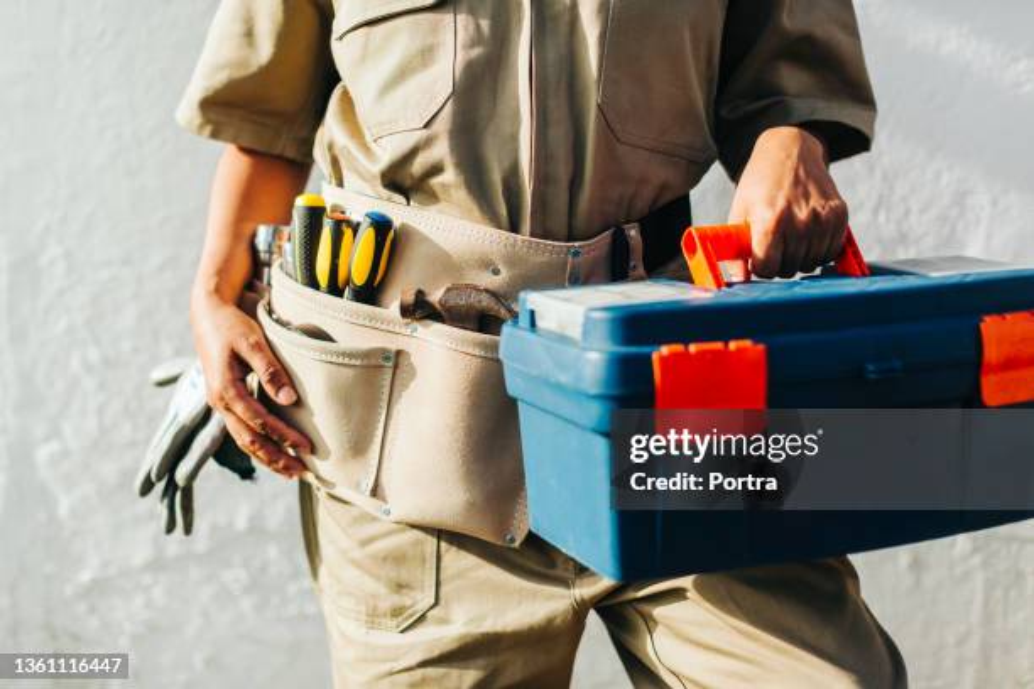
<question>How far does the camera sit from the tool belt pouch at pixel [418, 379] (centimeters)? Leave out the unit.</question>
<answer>154.0</answer>
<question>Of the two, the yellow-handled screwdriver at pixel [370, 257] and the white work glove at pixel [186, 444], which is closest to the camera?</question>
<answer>yellow-handled screwdriver</answer>
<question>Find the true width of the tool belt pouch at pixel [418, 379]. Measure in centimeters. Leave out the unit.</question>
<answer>24.2</answer>
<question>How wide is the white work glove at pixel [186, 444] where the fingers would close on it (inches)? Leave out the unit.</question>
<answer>3.6</answer>
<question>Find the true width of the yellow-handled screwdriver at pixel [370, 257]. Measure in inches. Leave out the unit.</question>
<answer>1.1</answer>
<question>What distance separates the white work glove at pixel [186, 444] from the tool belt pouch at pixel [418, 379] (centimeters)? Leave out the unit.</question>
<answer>33.1</answer>
